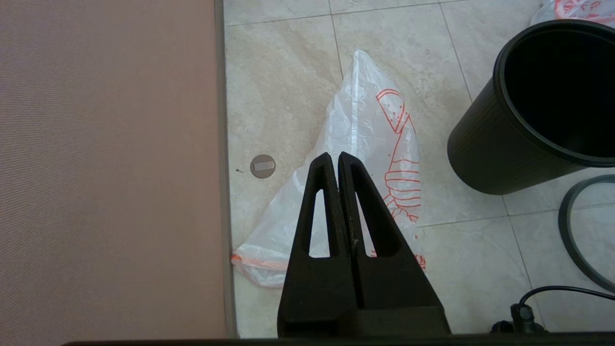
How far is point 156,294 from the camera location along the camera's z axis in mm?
358

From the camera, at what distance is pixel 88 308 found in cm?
26.2

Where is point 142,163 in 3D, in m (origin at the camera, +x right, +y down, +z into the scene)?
(-0.195, -0.015, 0.374)

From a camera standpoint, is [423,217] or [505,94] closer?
[505,94]

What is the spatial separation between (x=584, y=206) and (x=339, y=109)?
0.577 meters

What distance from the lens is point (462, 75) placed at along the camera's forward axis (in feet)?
2.697

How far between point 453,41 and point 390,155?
0.512 meters

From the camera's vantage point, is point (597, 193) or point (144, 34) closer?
point (144, 34)

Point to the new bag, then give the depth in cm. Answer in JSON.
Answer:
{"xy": [365, 125], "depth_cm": 58.4}

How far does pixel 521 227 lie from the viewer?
0.666 metres

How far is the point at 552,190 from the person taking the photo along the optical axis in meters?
0.685

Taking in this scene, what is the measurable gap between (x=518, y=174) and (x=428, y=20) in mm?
564

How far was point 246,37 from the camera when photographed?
874 millimetres

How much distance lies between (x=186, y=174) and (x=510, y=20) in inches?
38.51

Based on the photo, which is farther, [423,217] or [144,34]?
[423,217]

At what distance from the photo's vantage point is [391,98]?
1.878ft

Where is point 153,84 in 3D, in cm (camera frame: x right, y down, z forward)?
(-20.1, -11.9, 41.1)

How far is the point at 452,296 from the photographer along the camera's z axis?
631 mm
